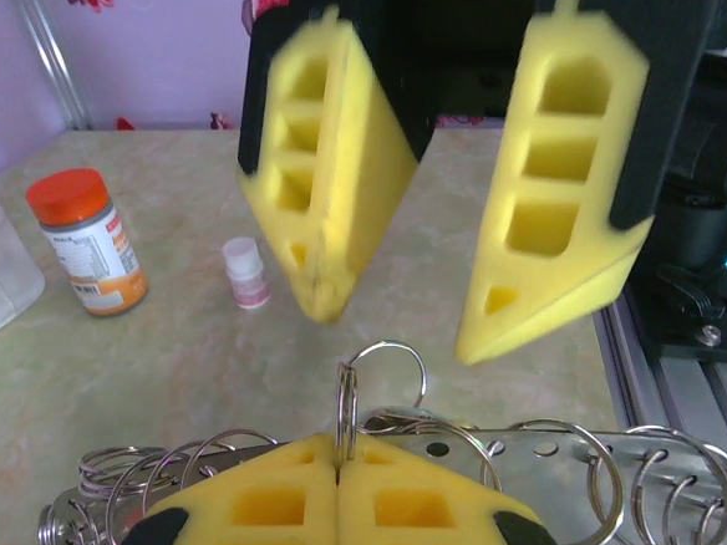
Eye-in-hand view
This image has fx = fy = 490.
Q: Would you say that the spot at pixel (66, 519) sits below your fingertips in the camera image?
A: yes
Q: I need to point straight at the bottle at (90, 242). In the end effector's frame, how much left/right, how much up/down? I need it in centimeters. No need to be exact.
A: 18 left, 8 down
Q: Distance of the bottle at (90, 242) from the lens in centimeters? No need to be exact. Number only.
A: 35
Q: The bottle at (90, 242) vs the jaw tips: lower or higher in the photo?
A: higher
